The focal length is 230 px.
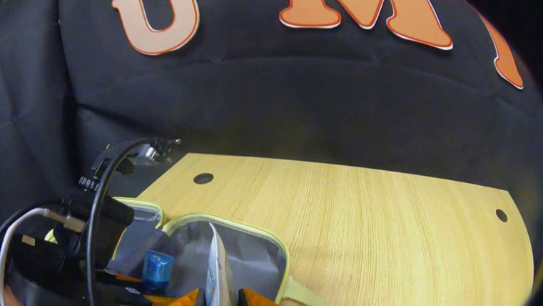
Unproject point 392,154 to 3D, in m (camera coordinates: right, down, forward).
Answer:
(0.311, -0.011, 0.527)

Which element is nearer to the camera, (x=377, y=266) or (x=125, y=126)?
(x=377, y=266)

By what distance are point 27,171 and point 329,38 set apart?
895mm

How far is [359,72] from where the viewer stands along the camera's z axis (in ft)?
1.40

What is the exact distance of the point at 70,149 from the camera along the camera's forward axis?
0.58m

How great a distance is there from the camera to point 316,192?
52.1 cm

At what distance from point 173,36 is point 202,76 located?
14.2 centimetres

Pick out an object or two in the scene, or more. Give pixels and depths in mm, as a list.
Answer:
- flat white-and-blue tube [219, 285]: 103 mm

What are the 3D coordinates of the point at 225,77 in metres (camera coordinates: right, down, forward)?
(-0.095, -0.201, 0.502)

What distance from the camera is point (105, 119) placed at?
61.7cm

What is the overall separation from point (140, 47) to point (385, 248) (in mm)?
765

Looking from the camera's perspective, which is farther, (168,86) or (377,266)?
(168,86)

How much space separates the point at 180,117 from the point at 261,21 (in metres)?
0.36

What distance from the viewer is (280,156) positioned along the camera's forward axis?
0.62m

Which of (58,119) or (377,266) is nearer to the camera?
(377,266)

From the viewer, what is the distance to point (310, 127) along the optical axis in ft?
1.78

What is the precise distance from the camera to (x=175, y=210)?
1.549ft

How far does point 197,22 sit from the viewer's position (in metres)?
0.42
